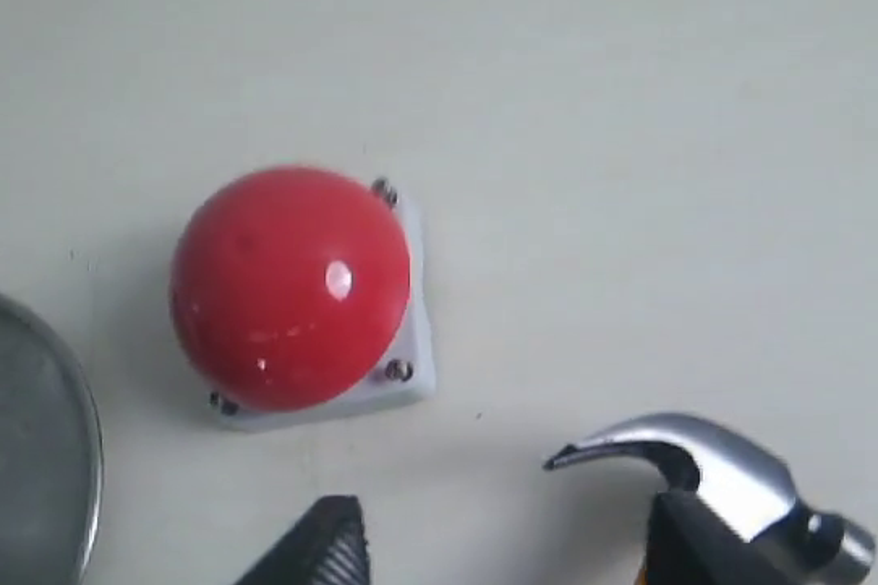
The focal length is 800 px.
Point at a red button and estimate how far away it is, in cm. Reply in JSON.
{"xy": [292, 284], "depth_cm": 26.0}
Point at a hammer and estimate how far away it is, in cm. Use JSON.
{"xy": [741, 482], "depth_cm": 24.3}
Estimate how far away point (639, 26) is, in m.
0.35
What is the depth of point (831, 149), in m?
0.32
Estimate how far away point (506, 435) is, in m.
0.31
